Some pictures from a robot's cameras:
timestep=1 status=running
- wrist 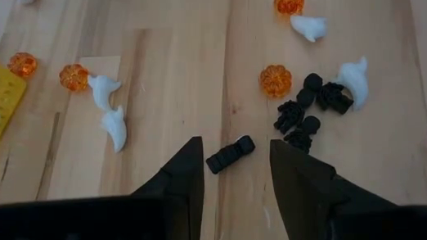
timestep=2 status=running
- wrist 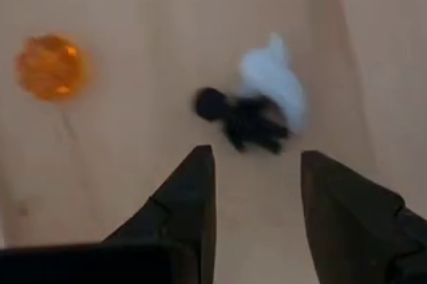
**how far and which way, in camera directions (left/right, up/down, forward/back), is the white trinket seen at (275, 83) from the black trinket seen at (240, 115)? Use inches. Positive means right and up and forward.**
(0.5, 0.4, 0.2)

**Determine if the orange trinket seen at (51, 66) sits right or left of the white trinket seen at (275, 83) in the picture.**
left

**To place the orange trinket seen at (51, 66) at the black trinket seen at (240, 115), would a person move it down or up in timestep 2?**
down

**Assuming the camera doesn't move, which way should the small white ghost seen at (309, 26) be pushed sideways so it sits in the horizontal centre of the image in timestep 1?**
left

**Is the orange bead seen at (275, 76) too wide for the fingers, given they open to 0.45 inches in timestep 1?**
Yes.

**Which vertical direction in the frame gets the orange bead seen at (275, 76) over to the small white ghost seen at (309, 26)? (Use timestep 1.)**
up

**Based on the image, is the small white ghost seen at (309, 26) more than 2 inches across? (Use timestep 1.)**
No.

